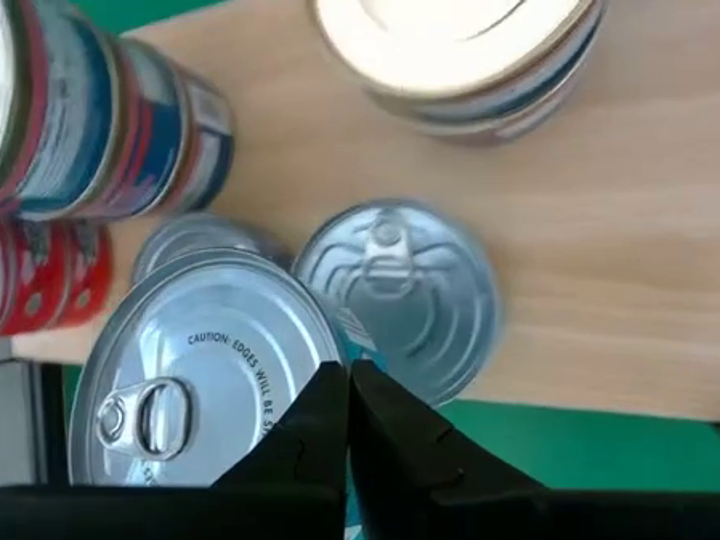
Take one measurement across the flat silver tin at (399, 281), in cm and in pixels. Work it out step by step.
True span: about 8.1 cm
Opposite edges: (326, 224), (490, 352)
Span in the image = sqrt((490 - 326)^2 + (352 - 224)^2) = 208 px
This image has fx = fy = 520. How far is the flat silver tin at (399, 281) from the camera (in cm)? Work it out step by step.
Distance from the camera = focal length * true span / span in the image = 520 * 8.1 / 208 = 20.2 cm
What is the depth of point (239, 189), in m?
0.267
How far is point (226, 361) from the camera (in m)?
0.134
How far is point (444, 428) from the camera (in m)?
0.073
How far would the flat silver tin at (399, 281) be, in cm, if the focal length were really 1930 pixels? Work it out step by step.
Distance from the camera = focal length * true span / span in the image = 1930 * 8.1 / 208 = 75.2 cm
